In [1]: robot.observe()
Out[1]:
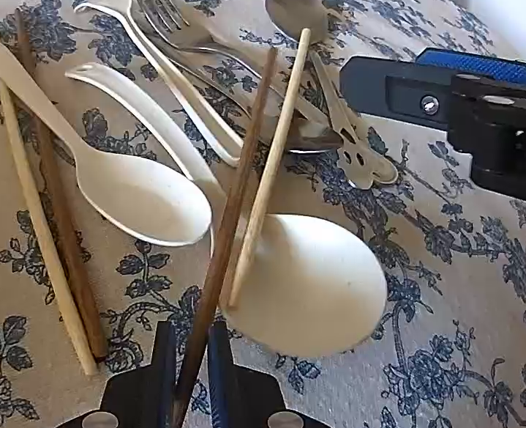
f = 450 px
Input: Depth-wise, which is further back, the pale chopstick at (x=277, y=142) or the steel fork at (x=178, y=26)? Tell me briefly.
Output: The steel fork, I'd say.
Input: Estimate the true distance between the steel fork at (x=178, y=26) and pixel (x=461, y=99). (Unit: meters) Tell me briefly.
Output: Approximately 0.187 m.
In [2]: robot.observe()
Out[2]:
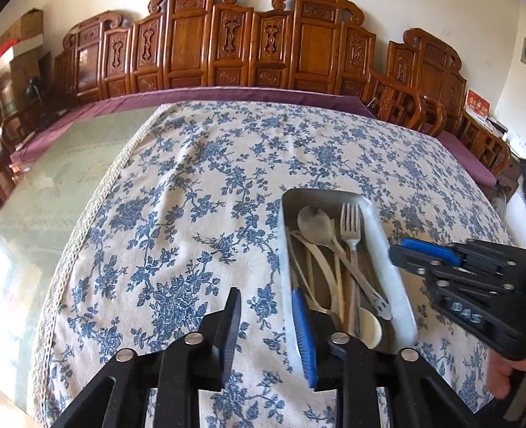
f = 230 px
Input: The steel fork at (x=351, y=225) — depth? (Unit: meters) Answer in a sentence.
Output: Its depth is about 0.293 m.
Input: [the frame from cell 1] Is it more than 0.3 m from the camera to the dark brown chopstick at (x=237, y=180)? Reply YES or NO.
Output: NO
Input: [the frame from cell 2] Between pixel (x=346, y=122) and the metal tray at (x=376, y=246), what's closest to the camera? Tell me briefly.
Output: Looks like the metal tray at (x=376, y=246).
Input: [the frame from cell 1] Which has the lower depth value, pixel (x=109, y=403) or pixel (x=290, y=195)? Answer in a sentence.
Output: That's pixel (x=109, y=403).
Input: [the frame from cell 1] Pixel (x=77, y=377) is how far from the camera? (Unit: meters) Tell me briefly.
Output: Looks like 0.122 m.
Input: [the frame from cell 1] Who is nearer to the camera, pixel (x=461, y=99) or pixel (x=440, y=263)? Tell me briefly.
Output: Pixel (x=461, y=99), it seems.
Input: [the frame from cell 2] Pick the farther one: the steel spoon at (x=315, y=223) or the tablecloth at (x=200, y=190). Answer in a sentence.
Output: The farther one is the tablecloth.
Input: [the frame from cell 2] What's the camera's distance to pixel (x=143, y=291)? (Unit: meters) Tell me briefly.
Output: Maybe 0.230 m.
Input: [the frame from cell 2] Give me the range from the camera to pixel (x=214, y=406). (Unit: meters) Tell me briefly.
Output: Looks like 0.155 m.
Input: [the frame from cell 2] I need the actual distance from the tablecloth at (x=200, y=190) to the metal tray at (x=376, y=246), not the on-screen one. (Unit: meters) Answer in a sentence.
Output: It's about 0.264 m.
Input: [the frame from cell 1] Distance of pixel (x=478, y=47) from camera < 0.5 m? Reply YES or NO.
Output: YES
